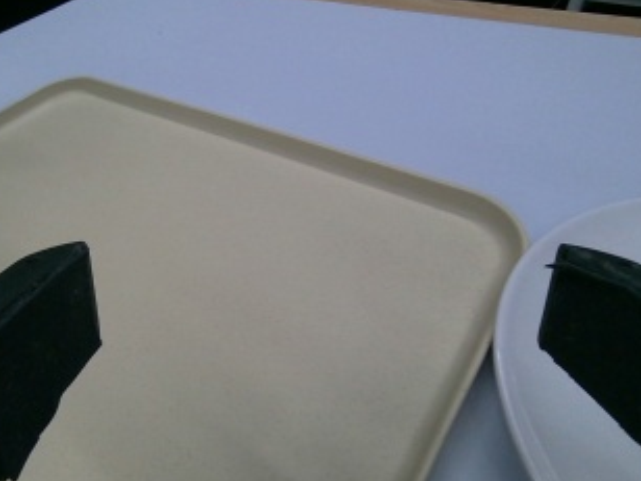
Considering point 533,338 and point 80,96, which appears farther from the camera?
point 80,96

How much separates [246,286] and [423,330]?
0.083 metres

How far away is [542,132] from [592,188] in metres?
0.054

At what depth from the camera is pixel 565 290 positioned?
0.283 ft

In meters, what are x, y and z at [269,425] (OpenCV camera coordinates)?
(-0.020, 0.070, 0.171)

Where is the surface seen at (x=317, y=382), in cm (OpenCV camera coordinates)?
(-0.2, 5.7, 18.2)

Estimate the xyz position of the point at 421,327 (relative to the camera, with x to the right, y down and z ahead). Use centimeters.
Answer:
(4.2, 3.7, 19.7)

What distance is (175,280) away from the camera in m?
0.223

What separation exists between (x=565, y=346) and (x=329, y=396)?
0.353 feet

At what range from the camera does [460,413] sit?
0.174 meters

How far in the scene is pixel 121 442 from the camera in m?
0.168

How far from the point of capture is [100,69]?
1.301ft

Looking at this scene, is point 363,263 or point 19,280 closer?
point 19,280

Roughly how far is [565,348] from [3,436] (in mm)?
93

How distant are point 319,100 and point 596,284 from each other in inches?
11.03

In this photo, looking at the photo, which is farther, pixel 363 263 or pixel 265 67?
pixel 265 67

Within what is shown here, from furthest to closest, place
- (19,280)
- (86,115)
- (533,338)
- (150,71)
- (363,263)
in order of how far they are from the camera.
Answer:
1. (150,71)
2. (86,115)
3. (363,263)
4. (533,338)
5. (19,280)

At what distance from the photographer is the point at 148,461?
0.163m

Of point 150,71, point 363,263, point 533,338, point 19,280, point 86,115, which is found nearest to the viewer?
point 19,280

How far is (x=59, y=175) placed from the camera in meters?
0.288

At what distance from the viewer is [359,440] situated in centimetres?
16.6

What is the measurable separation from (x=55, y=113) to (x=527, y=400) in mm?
374

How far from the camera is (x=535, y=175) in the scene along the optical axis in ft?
0.865
